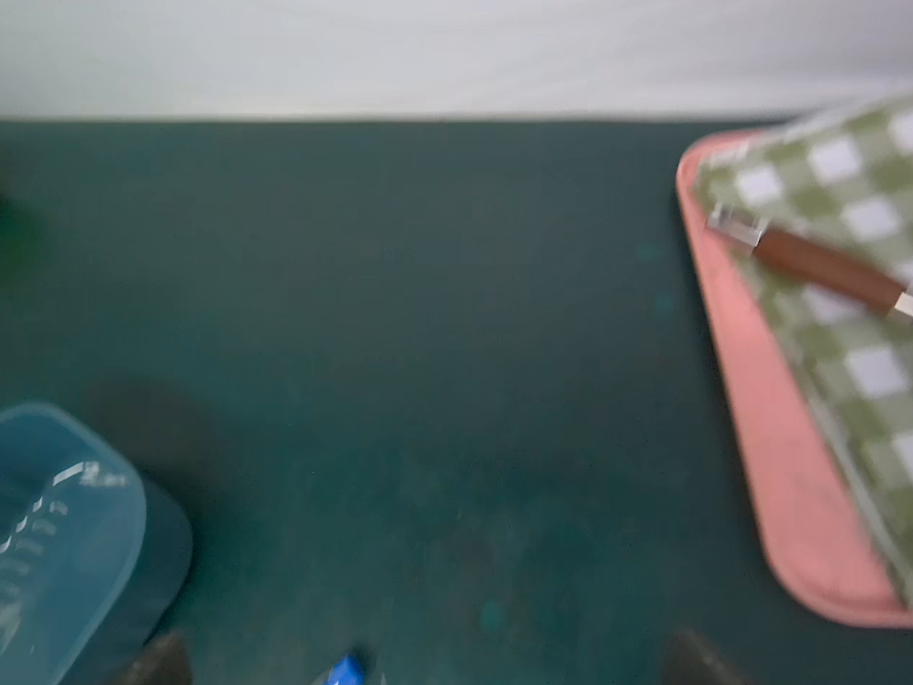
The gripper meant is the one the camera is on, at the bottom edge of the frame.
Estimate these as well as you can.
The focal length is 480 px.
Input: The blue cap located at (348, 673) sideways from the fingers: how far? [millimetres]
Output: 40 mm to the left
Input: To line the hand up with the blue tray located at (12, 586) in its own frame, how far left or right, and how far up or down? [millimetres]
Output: 277 mm to the left, 172 mm down
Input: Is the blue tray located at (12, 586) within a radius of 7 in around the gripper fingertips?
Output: Nope
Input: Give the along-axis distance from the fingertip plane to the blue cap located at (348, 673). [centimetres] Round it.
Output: 11 cm
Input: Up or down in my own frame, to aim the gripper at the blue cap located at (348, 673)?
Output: Down
